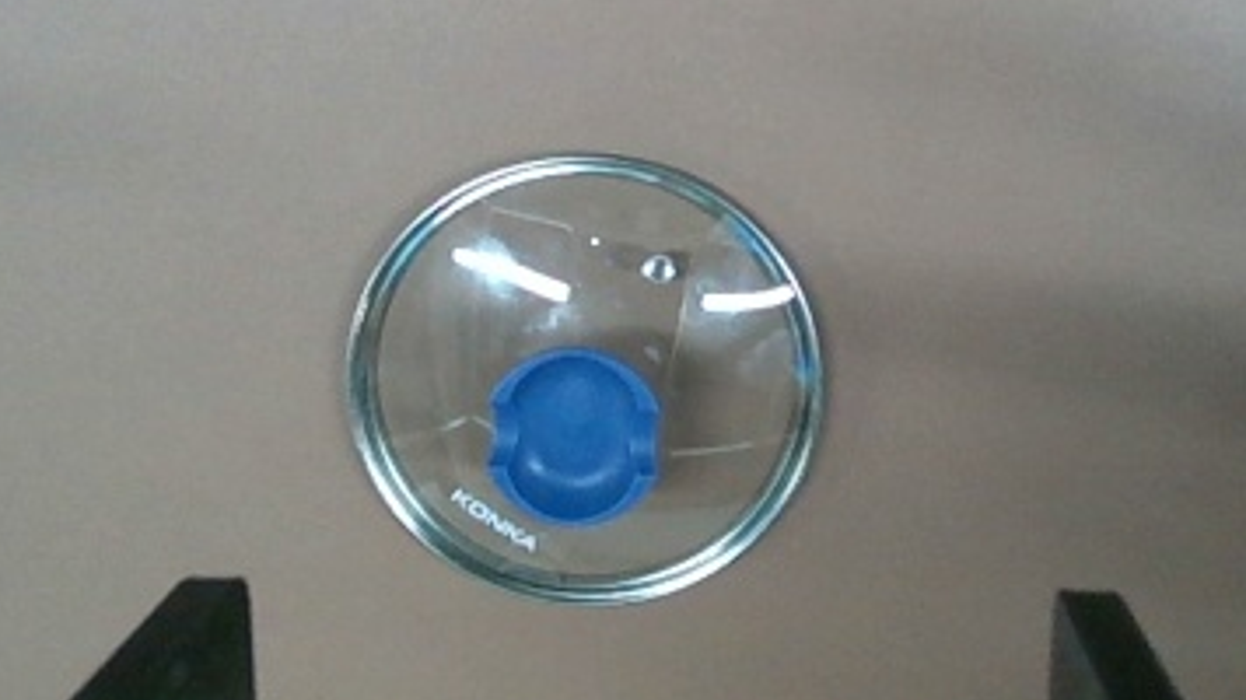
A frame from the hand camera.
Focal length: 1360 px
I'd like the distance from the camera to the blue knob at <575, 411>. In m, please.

I'd say 0.450 meters.

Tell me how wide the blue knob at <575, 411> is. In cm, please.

5.3 centimeters, roughly.

